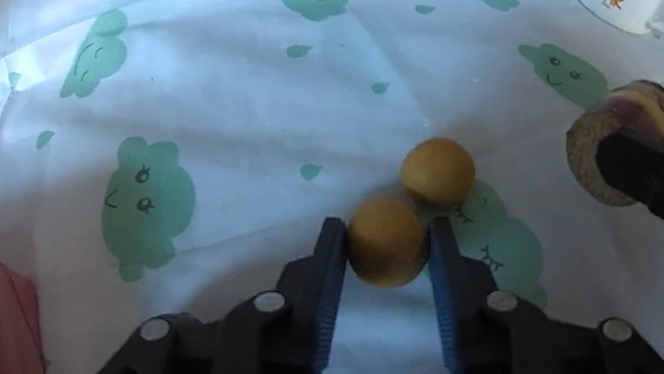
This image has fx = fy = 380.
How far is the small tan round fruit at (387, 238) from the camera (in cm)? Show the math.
True span ≈ 2.9 cm
Opposite edges: (387, 193), (387, 288)
Span in the image = 288 − 193 = 95 px
Distance = focal length × true span ÷ span in the image = 380 × 2.9 ÷ 95 = 11.6 cm
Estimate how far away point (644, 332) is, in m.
0.107
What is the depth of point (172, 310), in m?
0.105
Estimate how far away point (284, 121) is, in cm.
16.3
